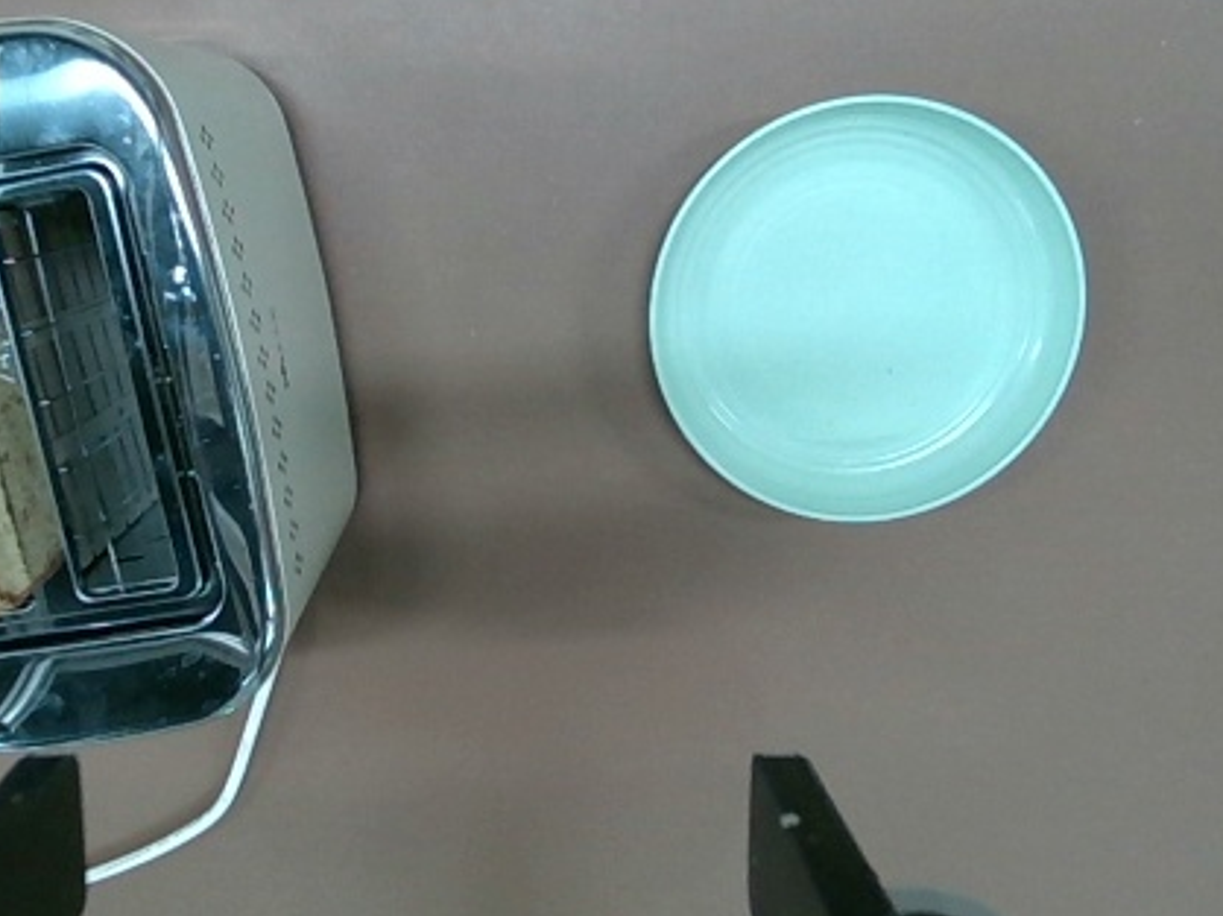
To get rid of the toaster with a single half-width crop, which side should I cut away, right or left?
Left

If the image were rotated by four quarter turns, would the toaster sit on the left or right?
Left

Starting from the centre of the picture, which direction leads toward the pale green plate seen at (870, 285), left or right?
Right

